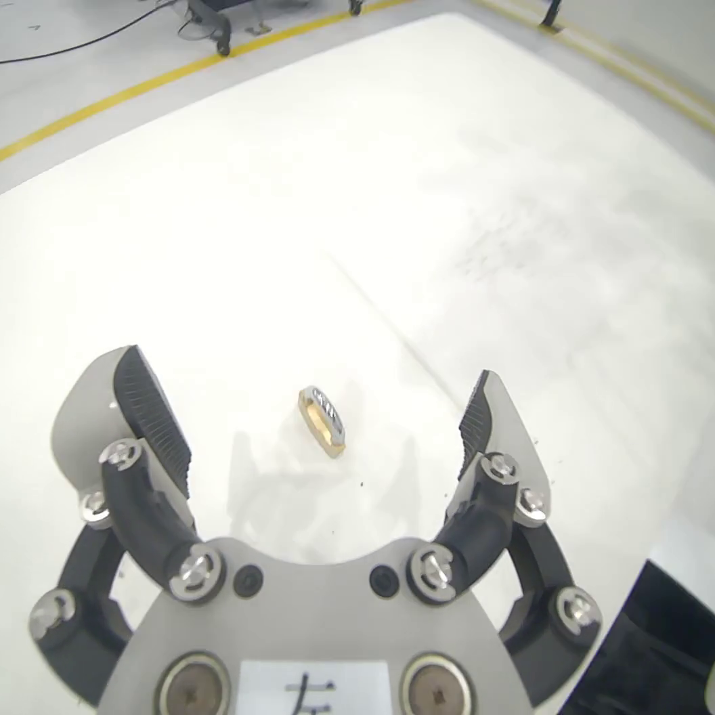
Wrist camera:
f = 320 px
Give the true size of the lock along its longest axis.
A: 2 centimetres
B: 3 centimetres
C: 5 centimetres
D: 1 centimetre
C: 5 centimetres
